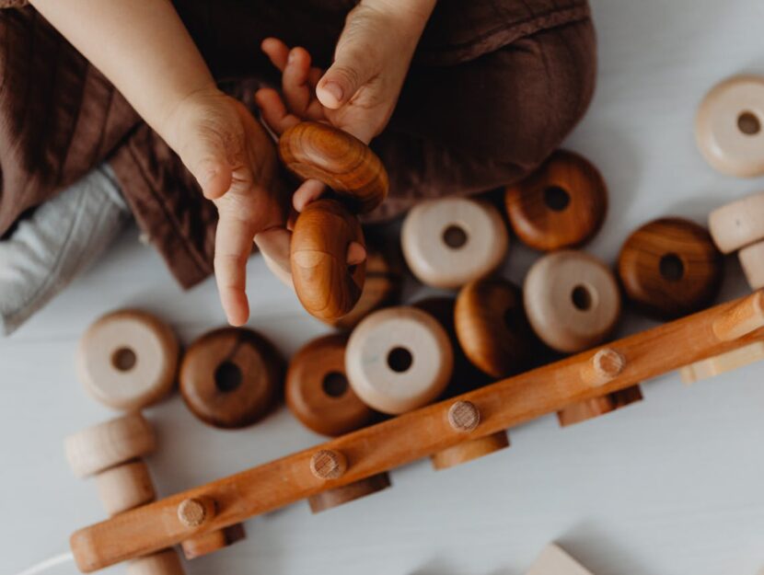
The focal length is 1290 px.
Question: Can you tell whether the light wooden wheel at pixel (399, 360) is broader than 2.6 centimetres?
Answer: Yes

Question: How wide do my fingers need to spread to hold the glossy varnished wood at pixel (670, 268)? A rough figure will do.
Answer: 5 centimetres

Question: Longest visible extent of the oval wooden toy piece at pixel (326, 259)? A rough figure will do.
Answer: 4 centimetres

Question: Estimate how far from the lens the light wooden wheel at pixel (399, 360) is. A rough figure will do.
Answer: 59 centimetres

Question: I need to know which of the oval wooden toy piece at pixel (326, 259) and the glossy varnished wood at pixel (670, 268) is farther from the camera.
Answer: The glossy varnished wood

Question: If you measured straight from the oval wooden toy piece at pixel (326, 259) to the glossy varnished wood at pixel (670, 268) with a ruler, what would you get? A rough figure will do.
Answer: 22 centimetres

